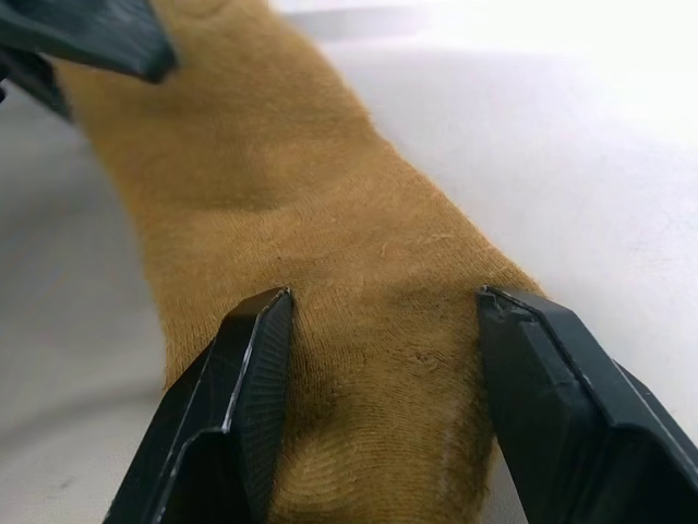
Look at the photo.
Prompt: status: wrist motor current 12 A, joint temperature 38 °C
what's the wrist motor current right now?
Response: the wrist motor current is 12 A.

Prompt: what is distance of the sock located at x=327, y=284 to the camera
[centimeters] No need to be exact.
Response: 10

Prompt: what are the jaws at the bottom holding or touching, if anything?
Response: they're spread open at the mustard-brown knit fabric, but not clamped shut on it.

Prompt: Find the real distance, not the image one, between pixel x=348, y=268 and pixel x=262, y=46. [centimeters] No need to be exact.
Response: 8

Prompt: Which has more distance from the camera: pixel x=348, y=268 or pixel x=252, y=507?
Response: pixel x=348, y=268

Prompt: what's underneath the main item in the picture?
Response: a plain whitish surface

Prompt: Give me the range from the camera to pixel x=692, y=307. [centimeters] No need to be exact.
Response: 12

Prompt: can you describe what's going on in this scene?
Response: a long piece of mustard-brown knit fabric, which looks like a sock, stretches across a plain whitish surface. two black gripper jaws are spread apart at the bottom of the view, and another dark gripper-like part reaches in at the top left.

